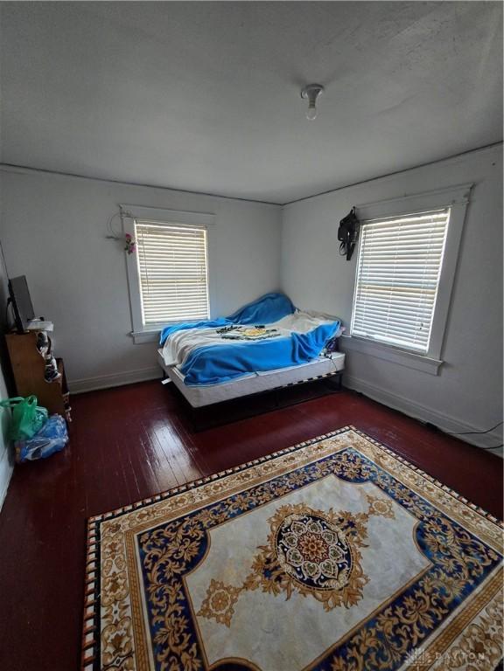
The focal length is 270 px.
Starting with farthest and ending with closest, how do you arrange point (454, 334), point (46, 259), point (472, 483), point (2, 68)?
point (46, 259), point (454, 334), point (472, 483), point (2, 68)

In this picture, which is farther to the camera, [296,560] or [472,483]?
[472,483]

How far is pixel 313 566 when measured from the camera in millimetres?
1432

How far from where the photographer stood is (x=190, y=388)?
2.58 metres

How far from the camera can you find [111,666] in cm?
107

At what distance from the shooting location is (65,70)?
142 centimetres

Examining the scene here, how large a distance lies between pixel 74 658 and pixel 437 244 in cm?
361

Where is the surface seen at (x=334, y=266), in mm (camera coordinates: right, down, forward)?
(1109, -933, 3676)

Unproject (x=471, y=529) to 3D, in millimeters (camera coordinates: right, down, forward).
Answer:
(1312, 1160, 1641)

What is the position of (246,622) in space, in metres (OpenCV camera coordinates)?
(-0.03, 1.26, 1.21)

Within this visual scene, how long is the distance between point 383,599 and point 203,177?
3716 millimetres

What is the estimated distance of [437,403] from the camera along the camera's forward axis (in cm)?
271

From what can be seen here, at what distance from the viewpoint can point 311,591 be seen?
133cm

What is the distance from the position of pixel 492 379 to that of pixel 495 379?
0.02 m

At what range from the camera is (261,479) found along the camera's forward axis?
201 cm

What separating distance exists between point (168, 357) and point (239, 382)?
105 centimetres

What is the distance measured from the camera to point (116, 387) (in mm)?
3604

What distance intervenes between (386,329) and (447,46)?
2361mm

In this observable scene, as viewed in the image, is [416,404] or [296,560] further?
[416,404]

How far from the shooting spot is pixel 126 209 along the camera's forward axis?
3342 mm

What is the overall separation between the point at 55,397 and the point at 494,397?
393cm

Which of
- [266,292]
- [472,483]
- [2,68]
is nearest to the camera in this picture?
[2,68]

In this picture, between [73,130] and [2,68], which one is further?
[73,130]
